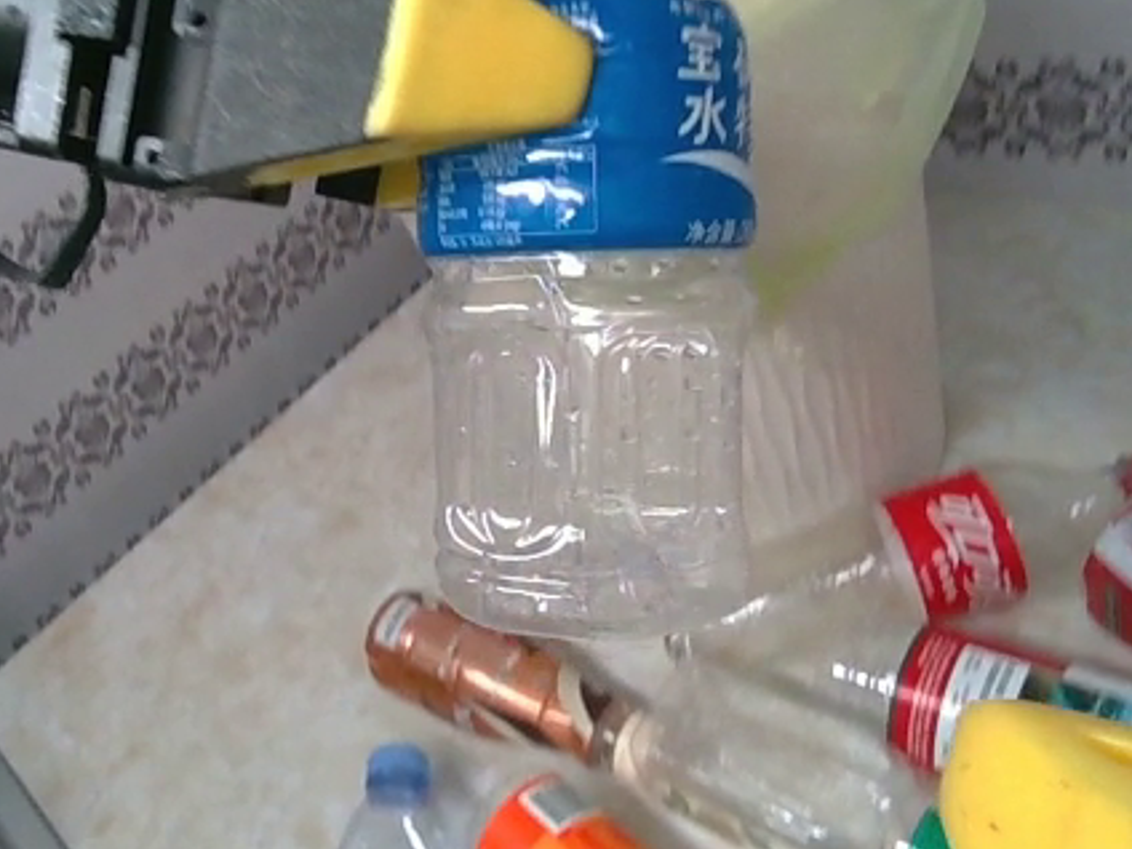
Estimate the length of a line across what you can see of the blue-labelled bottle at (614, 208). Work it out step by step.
Actual size ≈ 6.4 cm
Endpoints: (417, 208), (754, 208)
Size in pixels = 754 - 417 = 337 px
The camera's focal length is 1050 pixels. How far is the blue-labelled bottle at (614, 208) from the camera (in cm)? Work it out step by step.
Depth = focal length · actual size / size in pixels = 1050 · 6.4 / 337 = 19.9 cm
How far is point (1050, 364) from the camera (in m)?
0.592
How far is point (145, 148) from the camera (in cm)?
19.0
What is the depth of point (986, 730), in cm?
8.7
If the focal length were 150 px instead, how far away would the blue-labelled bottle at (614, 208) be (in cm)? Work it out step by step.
Depth = focal length · actual size / size in pixels = 150 · 6.4 / 337 = 2.8 cm
